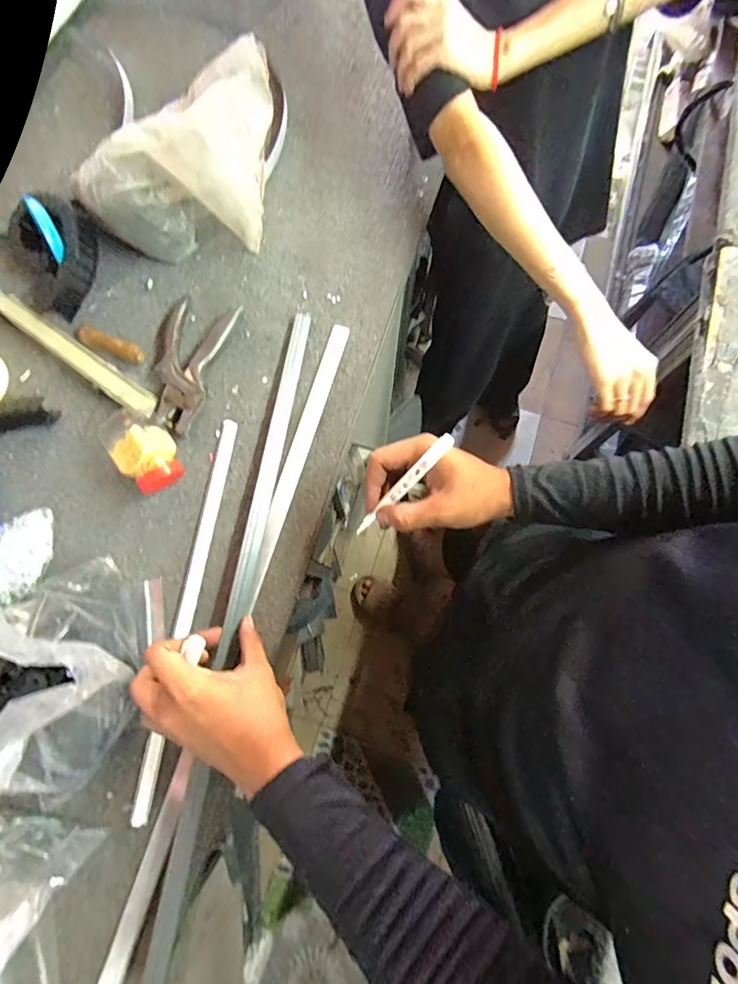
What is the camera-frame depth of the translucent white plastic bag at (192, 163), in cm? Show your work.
Opposite edges: (100, 224), (284, 93)
True span across the view ~ 26.8 cm
Span in the image = sqrt((284 - 100)**2 + (224 - 93)**2) = 226 px
Focal length ~ 450 px
Depth = focal length * true span / span in the image = 450 * 26.8 / 226 = 53.4 cm
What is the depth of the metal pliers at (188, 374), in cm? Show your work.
Opposite edges: (237, 307), (180, 437)
True span across the view ~ 16.5 cm
Span in the image = sqrt((237 - 180)**2 + (437 - 307)**2) = 142 px
Depth = focal length * true span / span in the image = 450 * 16.5 / 142 = 52.3 cm
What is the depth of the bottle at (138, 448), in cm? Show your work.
Opposite edges: (110, 416), (176, 482)
True span across the view ~ 10.1 cm
Span in the image = sqrt((176 - 110)**2 + (482 - 416)**2) = 93 px
Depth = focal length * true span / span in the image = 450 * 10.1 / 93 = 48.9 cm
